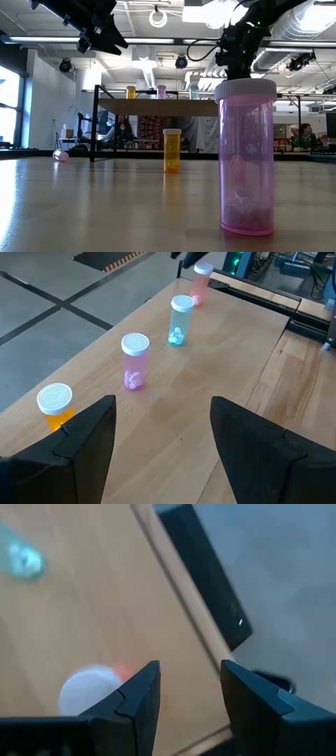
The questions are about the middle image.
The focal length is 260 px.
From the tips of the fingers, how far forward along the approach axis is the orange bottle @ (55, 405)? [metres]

0.070 m ahead.

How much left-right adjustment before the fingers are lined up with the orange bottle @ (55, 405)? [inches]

3.0 in left, more or less.

